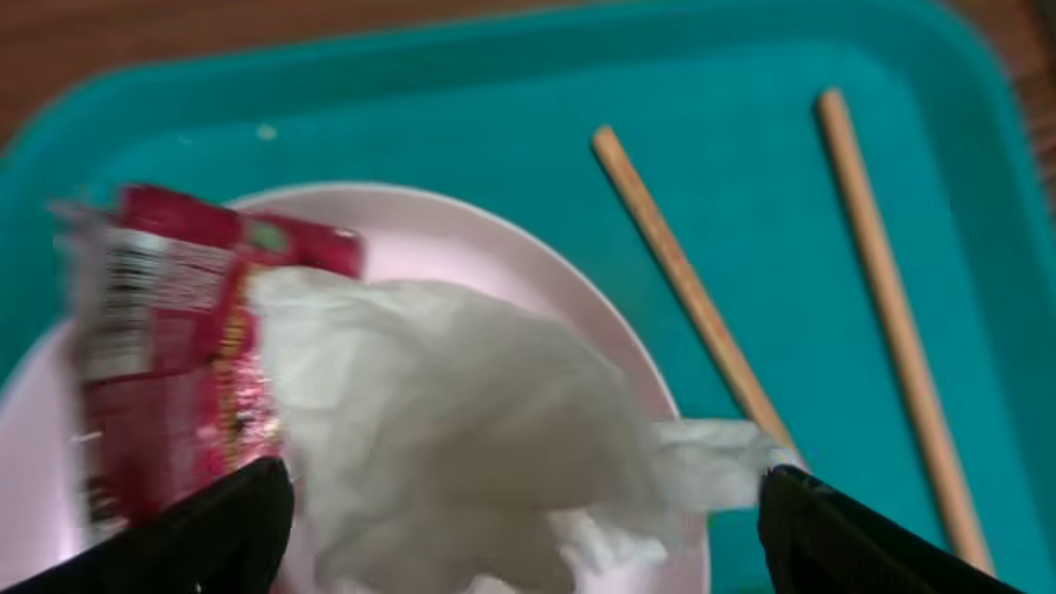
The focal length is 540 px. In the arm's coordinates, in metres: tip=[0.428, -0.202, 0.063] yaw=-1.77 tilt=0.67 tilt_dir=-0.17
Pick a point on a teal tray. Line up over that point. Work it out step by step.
Teal tray: at (456, 109)
Where the gripper would land: (529, 469)
Gap right in the picture: about -0.025 m
Gap up in the picture: about 0.111 m
Picture right, in the arm's axes = (cos(yaw), sin(yaw)) = (cos(-1.77), sin(-1.77)) = (-0.198, -0.980)
Picture up, in the arm's axes = (-sin(yaw), cos(yaw)) = (0.980, -0.198)
Move = gap right * picture right + gap up * picture up = -0.025 * (-0.198, -0.980) + 0.111 * (0.980, -0.198) = (0.114, 0.003) m
Goal = tip + move = (0.428, -0.202) + (0.114, 0.003) = (0.542, -0.199) m
Length of the move = sqrt(0.114^2 + 0.003^2) = 0.114 m
Already lined up (within 0.02 m)? 0.114 >= 0.02, so no
